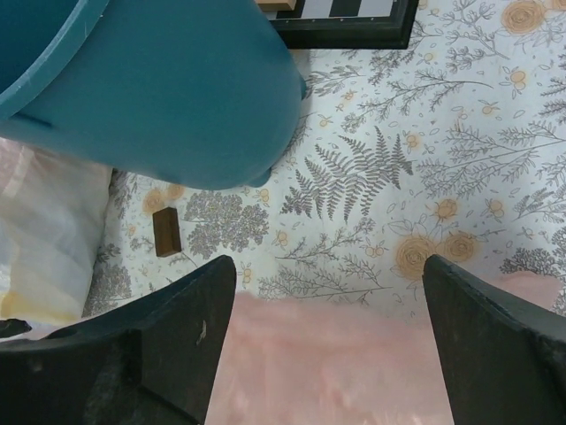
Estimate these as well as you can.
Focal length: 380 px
For 'the gripper does not have the brown wooden block at 164,217 on its ___ side' to be accurate in the camera view, which word goes in the blank, left or right?
1. right
2. left
1. right
To hide the brown wooden block at 164,217, which half of the photo should you cover, the right or left?
1. left
2. right
1. left
